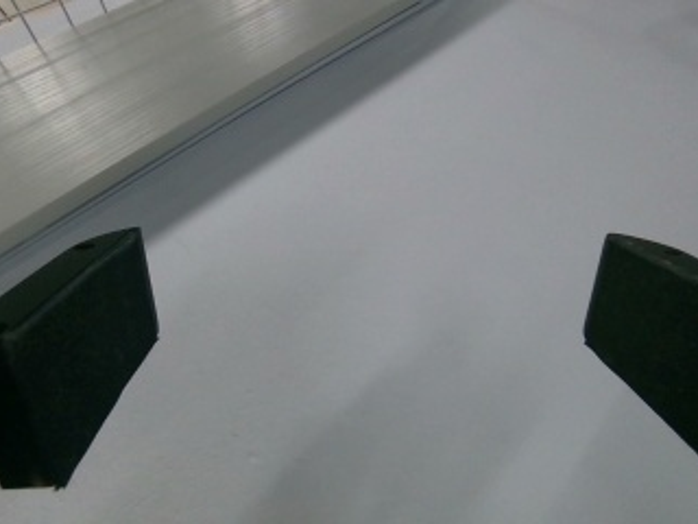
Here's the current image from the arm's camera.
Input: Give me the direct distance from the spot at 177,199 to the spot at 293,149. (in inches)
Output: Just about 2.5 inches.
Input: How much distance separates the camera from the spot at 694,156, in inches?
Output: Roughly 9.0 inches.
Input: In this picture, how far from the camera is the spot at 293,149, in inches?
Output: It's roughly 9.6 inches from the lens.
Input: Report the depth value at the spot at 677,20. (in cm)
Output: Maybe 30.4 centimetres.
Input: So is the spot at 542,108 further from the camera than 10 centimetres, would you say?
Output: Yes.
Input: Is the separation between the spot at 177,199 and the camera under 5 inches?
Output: No.
